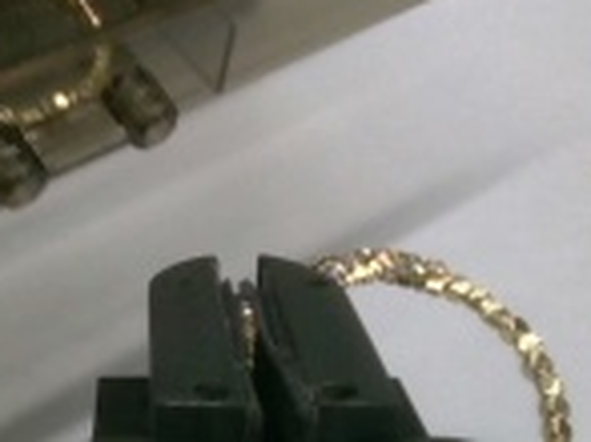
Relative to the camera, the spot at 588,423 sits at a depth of 0.222 m.
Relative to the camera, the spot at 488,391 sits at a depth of 0.222 m.
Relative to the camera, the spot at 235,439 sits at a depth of 0.079 m.
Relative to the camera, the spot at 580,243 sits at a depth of 0.256 m.
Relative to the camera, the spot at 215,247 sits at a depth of 0.232 m.
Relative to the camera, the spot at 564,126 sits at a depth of 0.284 m.
